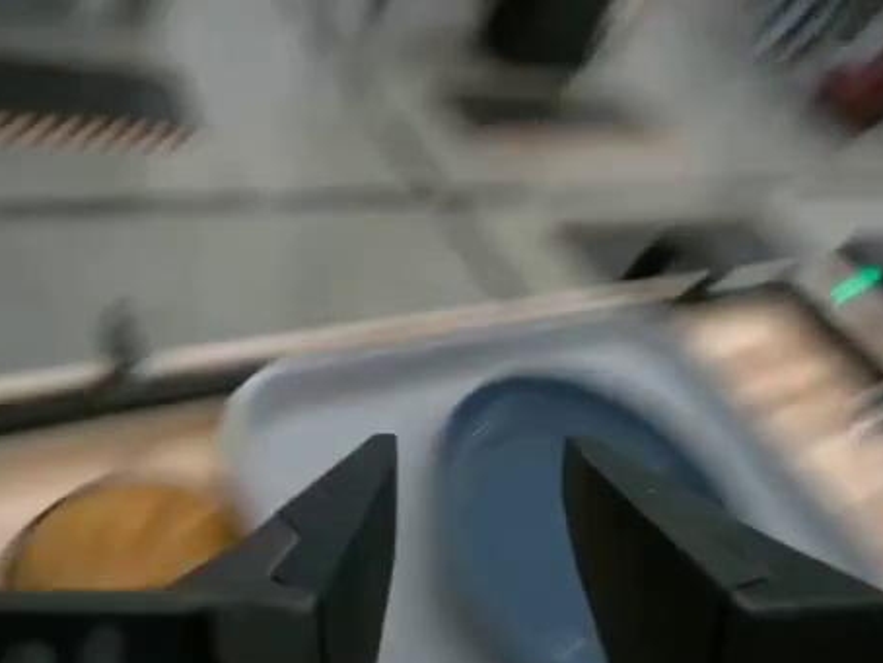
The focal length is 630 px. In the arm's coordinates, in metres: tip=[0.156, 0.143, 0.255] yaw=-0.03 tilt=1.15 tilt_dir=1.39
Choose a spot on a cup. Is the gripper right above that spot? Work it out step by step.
Cup: pixel (123, 535)
Where the gripper would land: below the picture
Offset right in the picture ≈ -0.102 m
Offset up in the picture ≈ 0.108 m
Picture right, in the arm's axes = (cos(yaw), sin(yaw)) = (cos(-0.03), sin(-0.03)) = (1.000, -0.030)
Picture up, in the arm's axes = (-sin(yaw), cos(yaw)) = (0.030, 1.000)
Move = offset right * picture right + offset up * picture up = -0.102 * (1.000, -0.030) + 0.108 * (0.030, 1.000) = (-0.099, 0.111) m
New position = tip + move = (0.156, 0.143) + (-0.099, 0.111) = (0.057, 0.254) m
Length of the move = sqrt((-0.099)^2 + 0.111^2) = 0.149 m
Lined up (within 0.02 m)? 0.149 >= 0.02, so no
